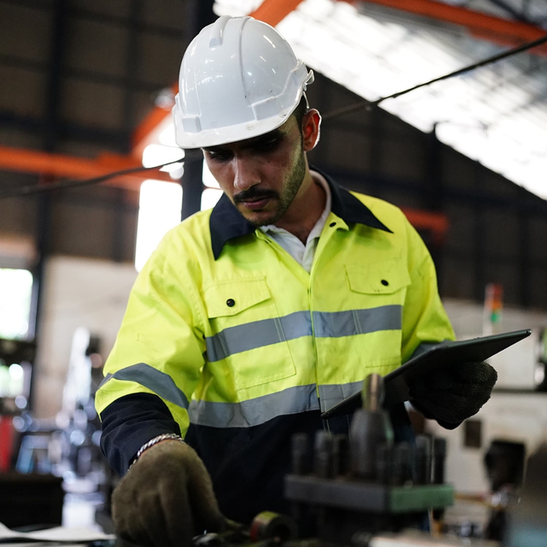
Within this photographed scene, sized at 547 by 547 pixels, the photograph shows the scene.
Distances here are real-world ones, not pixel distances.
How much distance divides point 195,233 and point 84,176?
7441 millimetres

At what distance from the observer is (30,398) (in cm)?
930

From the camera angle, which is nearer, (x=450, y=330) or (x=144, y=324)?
(x=144, y=324)

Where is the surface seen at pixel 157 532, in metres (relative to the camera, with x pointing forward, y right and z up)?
(1.08, -0.18, -0.39)

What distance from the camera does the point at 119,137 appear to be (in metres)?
10.3

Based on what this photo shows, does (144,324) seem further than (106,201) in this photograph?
No

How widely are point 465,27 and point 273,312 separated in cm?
524

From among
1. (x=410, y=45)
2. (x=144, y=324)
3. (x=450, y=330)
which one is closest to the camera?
(x=144, y=324)

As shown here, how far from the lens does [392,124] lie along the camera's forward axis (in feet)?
39.5

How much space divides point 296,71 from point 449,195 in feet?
35.9

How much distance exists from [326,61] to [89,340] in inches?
206

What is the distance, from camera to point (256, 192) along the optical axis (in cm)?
162

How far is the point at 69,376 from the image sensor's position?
9359 mm

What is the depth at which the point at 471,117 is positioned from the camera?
32.6ft

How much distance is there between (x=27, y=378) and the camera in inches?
368

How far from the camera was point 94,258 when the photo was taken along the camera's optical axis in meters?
10.0

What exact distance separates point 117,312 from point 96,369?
1.46 m

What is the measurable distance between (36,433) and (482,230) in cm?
814

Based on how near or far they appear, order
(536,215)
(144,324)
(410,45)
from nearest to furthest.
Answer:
(144,324) → (410,45) → (536,215)

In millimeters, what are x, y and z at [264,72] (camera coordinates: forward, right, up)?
(1639, -20, 464)

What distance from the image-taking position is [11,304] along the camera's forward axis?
9.52 meters

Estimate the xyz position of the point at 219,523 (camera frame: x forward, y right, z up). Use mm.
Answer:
(1150, -87, -405)

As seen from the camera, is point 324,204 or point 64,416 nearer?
point 324,204
